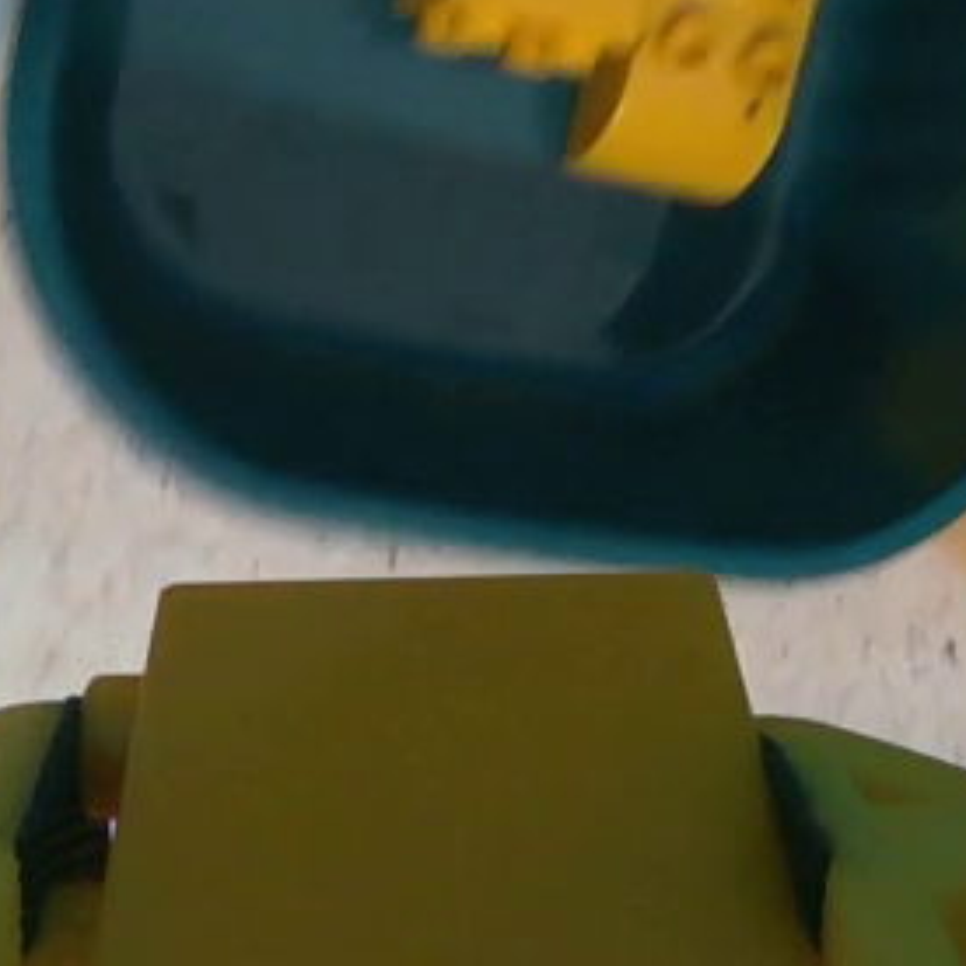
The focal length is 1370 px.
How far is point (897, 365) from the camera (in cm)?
23.9
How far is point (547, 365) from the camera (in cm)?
25.2
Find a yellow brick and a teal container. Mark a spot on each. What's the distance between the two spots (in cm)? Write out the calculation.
Yellow brick: at (435, 754), depth ≈ 8.3 cm
Teal container: at (334, 439), depth ≈ 20.0 cm
Offset across the image ≈ 1.3 cm
Depth offset = 20.0 − 8.3 = 11.7 cm
Distance = √(offset across the image² + depth offset²) = √(1.3² + 11.7²) = 11.8 cm
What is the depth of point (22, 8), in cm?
15.8
